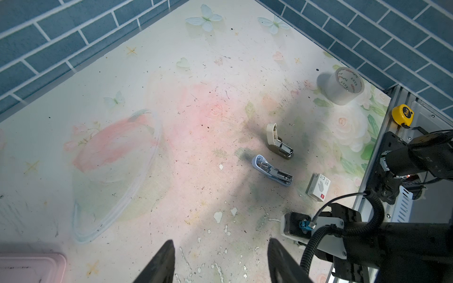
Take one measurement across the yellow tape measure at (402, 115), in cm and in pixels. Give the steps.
Physical size ~ 6.2 cm
Edge pixels: (397, 124), (408, 106)
Size in pixels = sqrt((408 - 397)**2 + (124 - 106)**2) = 21 px
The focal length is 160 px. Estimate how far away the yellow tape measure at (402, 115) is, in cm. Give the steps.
Distance = focal length * physical size / size in pixels = 160 * 6.2 / 21 = 47.2 cm
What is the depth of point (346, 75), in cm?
46.4
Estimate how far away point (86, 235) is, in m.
0.288
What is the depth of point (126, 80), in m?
0.396
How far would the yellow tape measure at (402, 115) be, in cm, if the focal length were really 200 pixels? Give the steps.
Distance = focal length * physical size / size in pixels = 200 * 6.2 / 21 = 59.0 cm
